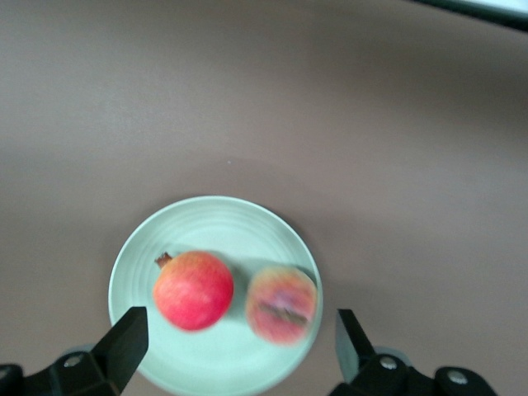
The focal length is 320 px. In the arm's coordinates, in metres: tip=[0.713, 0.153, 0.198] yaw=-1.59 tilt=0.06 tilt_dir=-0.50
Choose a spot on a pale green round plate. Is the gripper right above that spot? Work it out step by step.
Pale green round plate: at (223, 359)
Going straight down, the gripper lands at: (250, 241)
Offset right in the picture: about -0.034 m
Offset up in the picture: about -0.139 m
Picture right, in the arm's axes = (cos(yaw), sin(yaw)) = (cos(-1.59), sin(-1.59)) = (-0.019, -1.000)
Picture up, in the arm's axes = (-sin(yaw), cos(yaw)) = (1.000, -0.019)
Move = offset right * picture right + offset up * picture up = -0.034 * (-0.019, -1.000) + (-0.139) * (1.000, -0.019) = (-0.138, 0.037) m
New position = tip + move = (0.713, 0.153) + (-0.138, 0.037) = (0.575, 0.190) m
Length of the move = sqrt((-0.138)^2 + 0.037^2) = 0.143 m
Lined up (within 0.02 m)? 0.143 >= 0.02, so no
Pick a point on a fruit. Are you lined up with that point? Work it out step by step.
Fruit: at (195, 286)
Going straight down, the gripper lands at: (250, 241)
Offset right in the picture: about -0.050 m
Offset up in the picture: about -0.027 m
Picture right, in the arm's axes = (cos(yaw), sin(yaw)) = (cos(-1.59), sin(-1.59)) = (-0.019, -1.000)
Picture up, in the arm's axes = (-sin(yaw), cos(yaw)) = (1.000, -0.019)
Move = offset right * picture right + offset up * picture up = -0.050 * (-0.019, -1.000) + (-0.027) * (1.000, -0.019) = (-0.026, 0.051) m
New position = tip + move = (0.713, 0.153) + (-0.026, 0.051) = (0.687, 0.204) m
Length of the move = sqrt((-0.026)^2 + 0.051^2) = 0.057 m
Lined up (within 0.02 m)? 0.057 >= 0.02, so no
